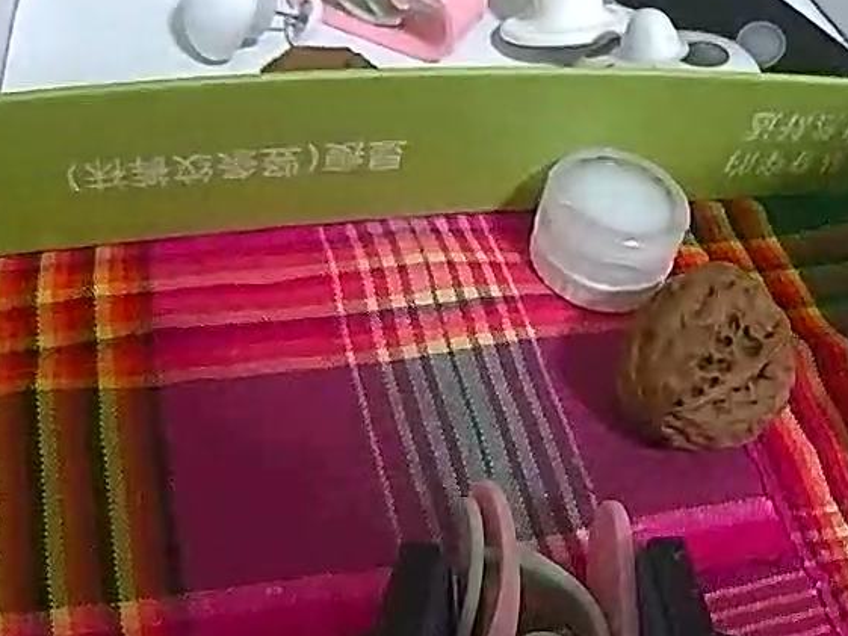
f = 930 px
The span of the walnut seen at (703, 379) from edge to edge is 2.8 centimetres.
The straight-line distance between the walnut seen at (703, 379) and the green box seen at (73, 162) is 10.8 centimetres.
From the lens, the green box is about 13.8 centimetres away.
